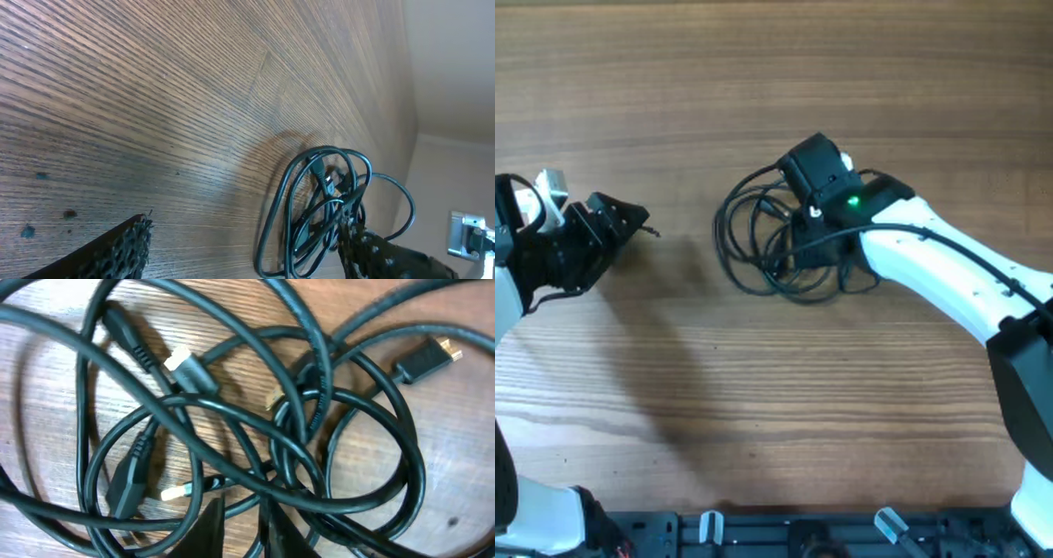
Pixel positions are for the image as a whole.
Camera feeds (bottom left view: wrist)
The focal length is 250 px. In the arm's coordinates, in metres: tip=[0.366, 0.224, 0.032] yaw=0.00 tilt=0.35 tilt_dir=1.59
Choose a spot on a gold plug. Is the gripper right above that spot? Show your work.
Gold plug: at (449, 350)
Where the gripper would land: (245, 477)
Gap right in the picture ≈ 0.103 m
Gap up in the picture ≈ 0.067 m
Picture right, in the arm's axes = (cos(yaw), sin(yaw)) = (cos(0.00), sin(0.00)) = (1.000, 0.000)
Picture up, in the arm's axes = (-sin(yaw), cos(yaw)) = (0.000, 1.000)
Move = gap right × picture right + gap up × picture up = 0.103 × (1.000, 0.000) + 0.067 × (0.000, 1.000) = (0.103, 0.067) m
Target = tip + move = (0.366, 0.224) + (0.103, 0.067) = (0.469, 0.291) m
Distance to move = √(0.103² + 0.067²) = 0.123 m
Lined up (within 0.02 m)? 0.123 ≥ 0.02, so no
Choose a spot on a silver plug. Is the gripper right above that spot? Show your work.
Silver plug: at (179, 358)
Where the gripper would land: (245, 477)
Gap right in the picture ≈ -0.031 m
Gap up in the picture ≈ 0.061 m
Picture right, in the arm's axes = (cos(yaw), sin(yaw)) = (cos(0.00), sin(0.00)) = (1.000, 0.000)
Picture up, in the arm's axes = (-sin(yaw), cos(yaw)) = (0.000, 1.000)
Move = gap right × picture right + gap up × picture up = -0.031 × (1.000, 0.000) + 0.061 × (0.000, 1.000) = (-0.031, 0.061) m
Target = tip + move = (0.366, 0.224) + (-0.031, 0.061) = (0.335, 0.285) m
Distance to move = √((-0.031)² + 0.061²) = 0.068 m
Lined up (within 0.02 m)? 0.068 ≥ 0.02, so no
